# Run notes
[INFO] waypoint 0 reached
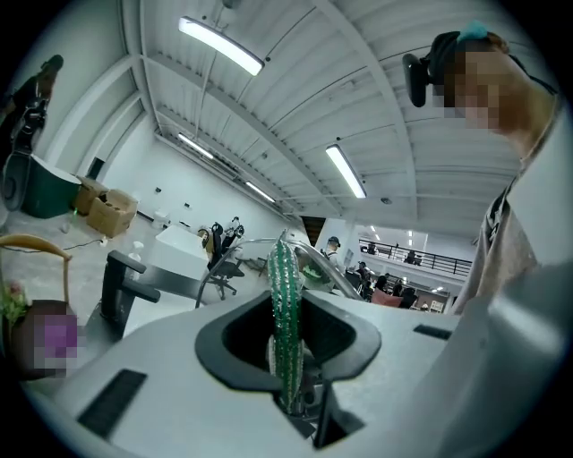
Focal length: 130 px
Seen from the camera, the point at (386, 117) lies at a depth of 1.11 m.
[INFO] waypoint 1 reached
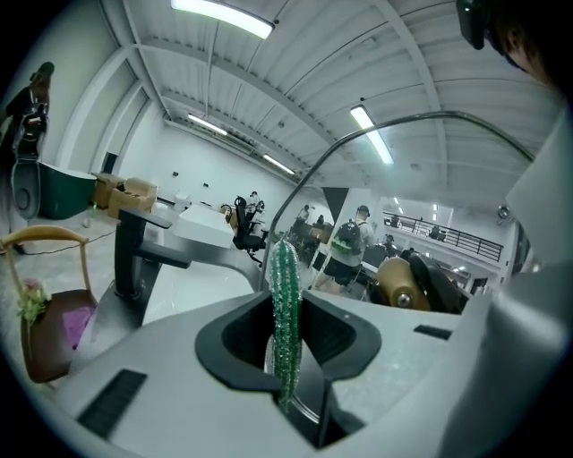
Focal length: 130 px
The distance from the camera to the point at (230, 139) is 3.78 m.
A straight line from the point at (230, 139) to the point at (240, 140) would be 0.37 m long.
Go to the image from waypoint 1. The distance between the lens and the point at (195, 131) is 3.35 m.
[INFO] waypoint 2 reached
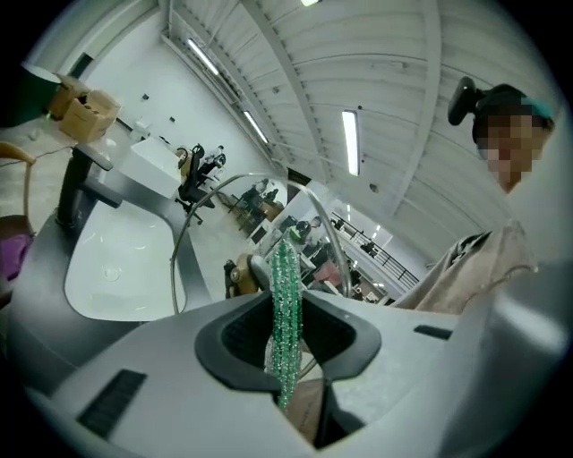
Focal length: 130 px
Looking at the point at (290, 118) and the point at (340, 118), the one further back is the point at (290, 118).
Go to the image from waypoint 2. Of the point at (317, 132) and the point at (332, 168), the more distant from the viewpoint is the point at (332, 168).
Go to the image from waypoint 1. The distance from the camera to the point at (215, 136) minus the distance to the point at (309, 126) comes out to 1.50 m.
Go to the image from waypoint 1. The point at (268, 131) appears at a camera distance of 3.08 m.
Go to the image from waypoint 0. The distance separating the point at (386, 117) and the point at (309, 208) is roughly 3.54 m.
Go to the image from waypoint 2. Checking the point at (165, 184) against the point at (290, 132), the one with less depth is the point at (165, 184).
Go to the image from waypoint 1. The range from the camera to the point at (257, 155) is 4.46 m.
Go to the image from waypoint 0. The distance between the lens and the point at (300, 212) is 4.71 m.
